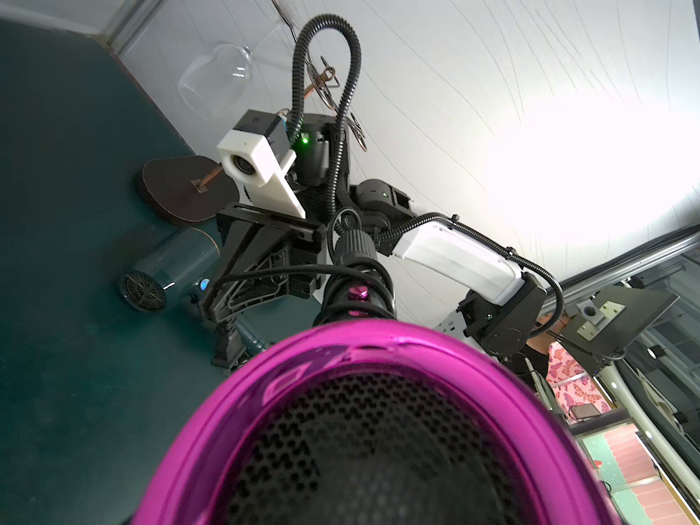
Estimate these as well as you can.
Q1. Let me know whether the point at (x=337, y=219) is farther from the camera than 190 mm. Reply YES or NO.
A1. YES

Q2. What is the depth value of the point at (x=257, y=246), in millimetres?
A2. 241 mm

Q3. Depth to the point at (x=663, y=69), please. (in millimetres)
A3. 516 mm

